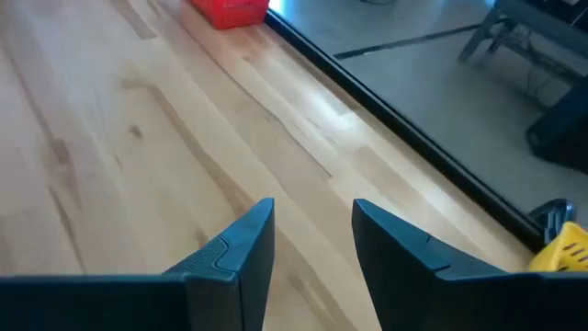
What's the lateral misalignment of the yellow bin at x=562, y=256 relative to the jaws?
Answer:
Right 227 mm
How far in the gripper's pointing direction does the yellow bin at x=562, y=256 lie beyond the fingertips?
Answer:
123 mm
